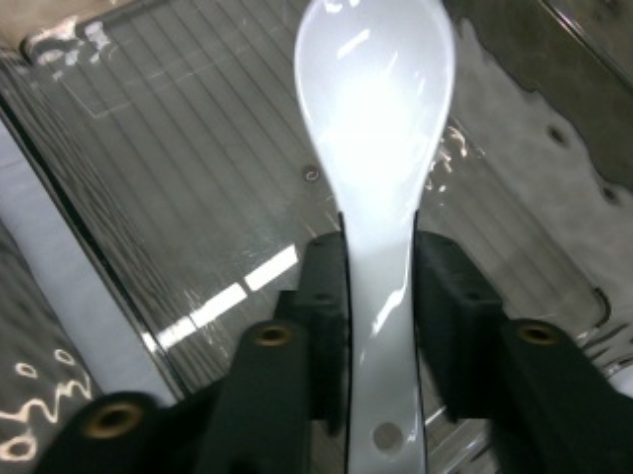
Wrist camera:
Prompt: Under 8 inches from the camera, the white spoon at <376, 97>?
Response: yes

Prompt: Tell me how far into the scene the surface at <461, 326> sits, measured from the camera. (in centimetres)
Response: 6.9

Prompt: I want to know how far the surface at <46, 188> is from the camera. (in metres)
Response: 0.179

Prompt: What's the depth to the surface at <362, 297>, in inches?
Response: 3.6

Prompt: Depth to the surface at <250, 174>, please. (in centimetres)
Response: 19.0

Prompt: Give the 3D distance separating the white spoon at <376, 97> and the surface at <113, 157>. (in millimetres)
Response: 138

